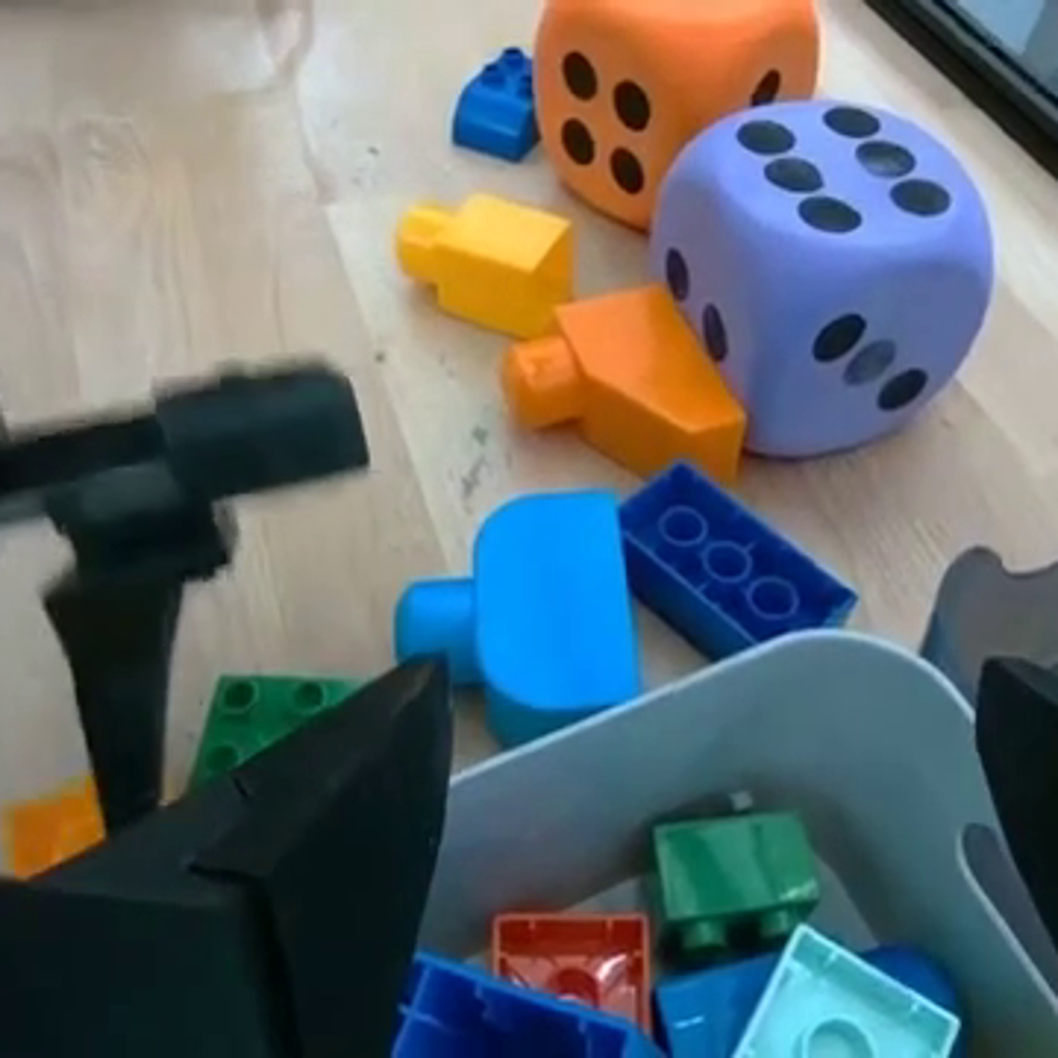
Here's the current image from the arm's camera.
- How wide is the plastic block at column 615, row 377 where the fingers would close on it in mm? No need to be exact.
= 64
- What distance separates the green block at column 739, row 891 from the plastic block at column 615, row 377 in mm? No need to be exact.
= 149
